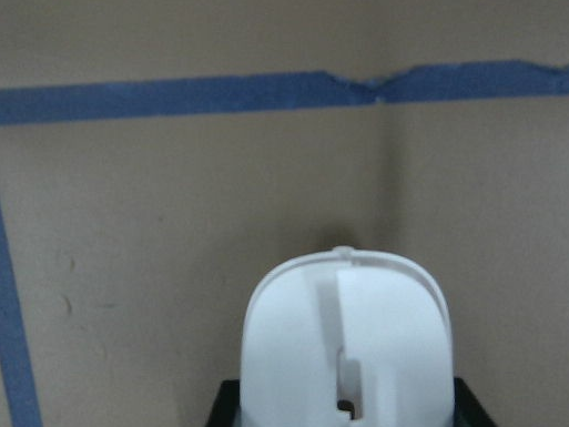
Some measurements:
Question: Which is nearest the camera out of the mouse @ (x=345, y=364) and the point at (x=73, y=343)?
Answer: It's the mouse @ (x=345, y=364).

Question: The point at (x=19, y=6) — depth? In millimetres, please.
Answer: I'd say 142 millimetres.

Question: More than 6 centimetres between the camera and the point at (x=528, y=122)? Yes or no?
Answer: yes

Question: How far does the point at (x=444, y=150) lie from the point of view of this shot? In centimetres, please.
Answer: I'd estimate 14.6 centimetres.

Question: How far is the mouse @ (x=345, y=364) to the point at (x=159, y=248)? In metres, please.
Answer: Around 0.064 metres.

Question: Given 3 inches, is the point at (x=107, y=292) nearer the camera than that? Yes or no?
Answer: no

